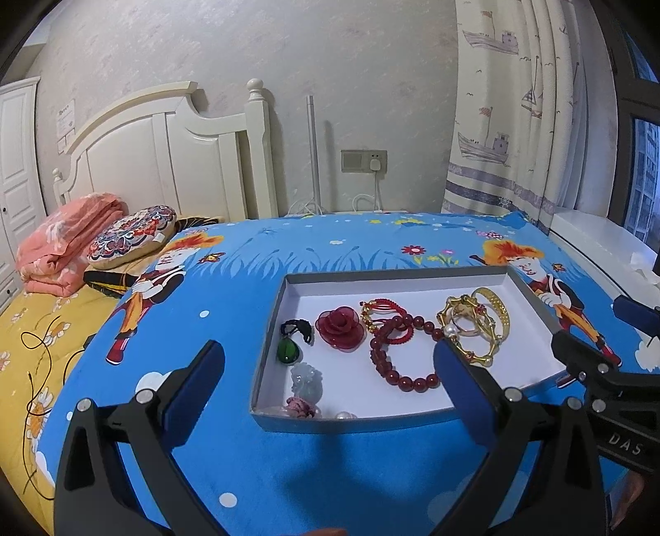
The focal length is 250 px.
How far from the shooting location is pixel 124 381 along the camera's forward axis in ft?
0.611

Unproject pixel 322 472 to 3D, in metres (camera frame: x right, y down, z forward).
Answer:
(-0.004, 0.137, 0.134)

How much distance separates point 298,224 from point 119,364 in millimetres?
392

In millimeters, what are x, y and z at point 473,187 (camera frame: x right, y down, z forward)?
(418, -243, 623)

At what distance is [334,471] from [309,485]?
20mm

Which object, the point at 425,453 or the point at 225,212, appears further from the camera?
the point at 225,212

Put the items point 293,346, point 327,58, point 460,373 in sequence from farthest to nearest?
point 327,58 > point 293,346 > point 460,373

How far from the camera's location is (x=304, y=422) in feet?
0.475

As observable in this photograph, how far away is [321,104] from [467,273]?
2.700ft

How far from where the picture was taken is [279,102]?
78.5 centimetres

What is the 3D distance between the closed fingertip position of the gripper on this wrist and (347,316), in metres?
0.108

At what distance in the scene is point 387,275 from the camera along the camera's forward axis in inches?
11.23

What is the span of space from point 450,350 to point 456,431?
11.3 cm

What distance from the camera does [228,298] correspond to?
0.307m

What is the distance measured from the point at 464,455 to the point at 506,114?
0.797 m

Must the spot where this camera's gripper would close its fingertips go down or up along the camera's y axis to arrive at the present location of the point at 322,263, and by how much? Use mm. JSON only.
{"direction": "up", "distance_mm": 46}

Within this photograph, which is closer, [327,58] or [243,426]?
[243,426]

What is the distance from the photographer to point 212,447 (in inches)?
5.73

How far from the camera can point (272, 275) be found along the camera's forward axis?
349 millimetres

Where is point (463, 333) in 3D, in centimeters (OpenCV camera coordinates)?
(13.6, 6.3, 22.7)

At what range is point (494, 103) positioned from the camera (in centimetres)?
48.7

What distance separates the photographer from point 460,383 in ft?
0.266

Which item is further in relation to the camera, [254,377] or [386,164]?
[386,164]

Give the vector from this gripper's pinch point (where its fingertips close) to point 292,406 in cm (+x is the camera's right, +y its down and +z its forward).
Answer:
(-2.6, 6.2, 3.2)

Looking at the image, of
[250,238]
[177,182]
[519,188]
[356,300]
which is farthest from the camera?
[177,182]

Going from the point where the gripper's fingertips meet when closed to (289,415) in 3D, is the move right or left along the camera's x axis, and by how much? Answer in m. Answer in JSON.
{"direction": "left", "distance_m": 0.025}

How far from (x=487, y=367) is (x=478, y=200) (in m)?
0.600
